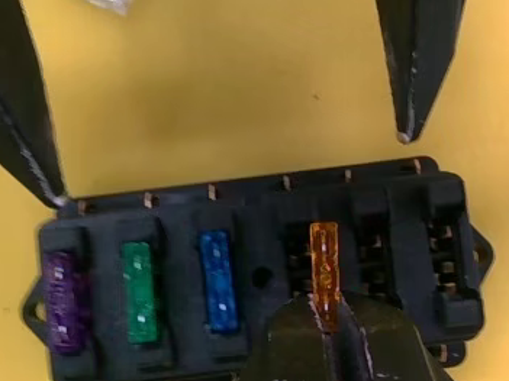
What distance is there between the green fuse at pixel (135, 252) and the blue fuse at pixel (212, 241)?
Roughly 1.6 centimetres in a straight line.
Tell me the distance from the viewpoint to the orange fuse at pixel (325, 245).
Roughly 10.8 centimetres.
How long is it, the purple fuse at pixel (67, 332)?
Around 2.1 centimetres long.
